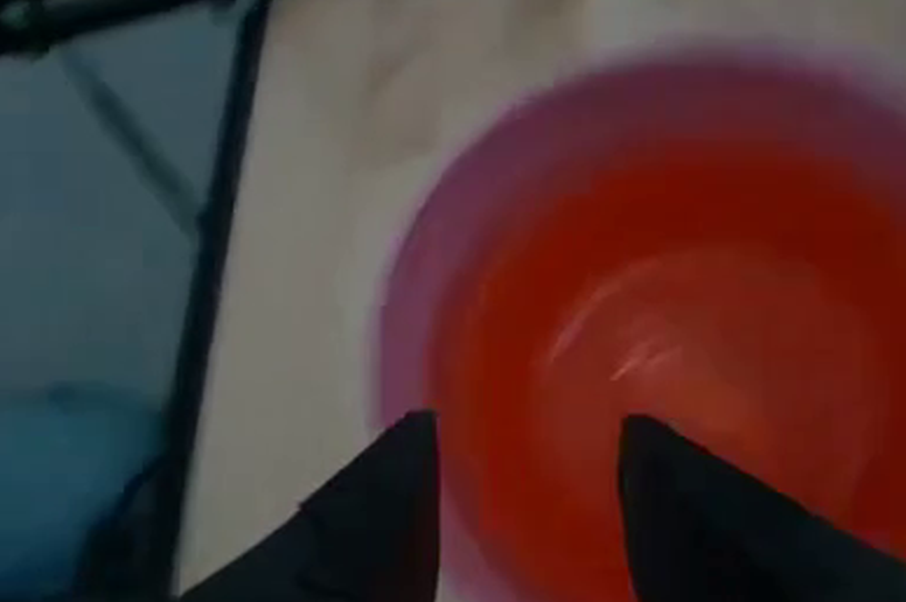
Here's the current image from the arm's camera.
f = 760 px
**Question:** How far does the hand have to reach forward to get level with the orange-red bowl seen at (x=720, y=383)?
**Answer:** 0.101 m

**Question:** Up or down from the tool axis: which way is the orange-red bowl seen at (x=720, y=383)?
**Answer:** down

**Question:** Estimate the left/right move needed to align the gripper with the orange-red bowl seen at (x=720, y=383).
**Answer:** right: 0.066 m

